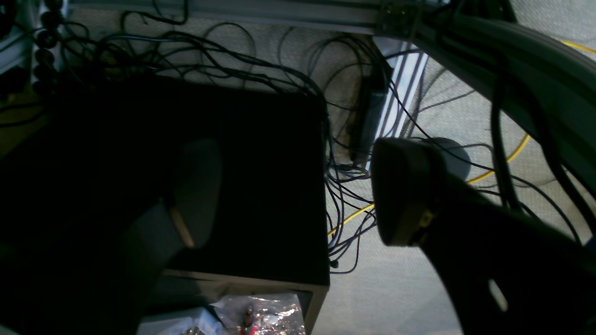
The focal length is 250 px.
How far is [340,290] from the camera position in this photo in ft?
4.065

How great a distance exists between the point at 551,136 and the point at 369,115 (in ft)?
1.438

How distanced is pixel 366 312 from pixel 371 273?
0.365 meters

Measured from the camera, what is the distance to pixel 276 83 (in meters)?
0.642

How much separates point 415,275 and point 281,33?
1.092m

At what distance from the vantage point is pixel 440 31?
36.2 cm

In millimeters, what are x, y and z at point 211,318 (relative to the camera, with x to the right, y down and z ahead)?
(-115, 185, 314)

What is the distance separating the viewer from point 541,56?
21.4cm

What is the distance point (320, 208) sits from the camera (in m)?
0.343

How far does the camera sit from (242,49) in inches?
23.80

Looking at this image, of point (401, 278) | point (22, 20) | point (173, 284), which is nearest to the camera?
point (173, 284)

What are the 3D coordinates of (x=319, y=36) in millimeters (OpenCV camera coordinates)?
(38, -304, 573)

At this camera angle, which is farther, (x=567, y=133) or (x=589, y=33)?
(x=589, y=33)

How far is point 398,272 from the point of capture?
1115mm

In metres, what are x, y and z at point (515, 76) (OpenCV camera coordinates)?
(0.198, -0.088, 0.233)

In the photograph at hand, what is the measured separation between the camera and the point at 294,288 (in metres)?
0.266

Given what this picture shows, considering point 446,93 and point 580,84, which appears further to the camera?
point 446,93

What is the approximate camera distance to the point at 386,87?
59.8cm

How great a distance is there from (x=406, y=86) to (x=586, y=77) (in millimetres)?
445

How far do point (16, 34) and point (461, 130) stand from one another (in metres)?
1.034

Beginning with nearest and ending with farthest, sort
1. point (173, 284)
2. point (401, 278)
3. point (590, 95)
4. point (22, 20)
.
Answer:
1. point (590, 95)
2. point (173, 284)
3. point (22, 20)
4. point (401, 278)

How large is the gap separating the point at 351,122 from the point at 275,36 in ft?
0.931

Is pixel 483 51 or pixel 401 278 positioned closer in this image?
pixel 483 51
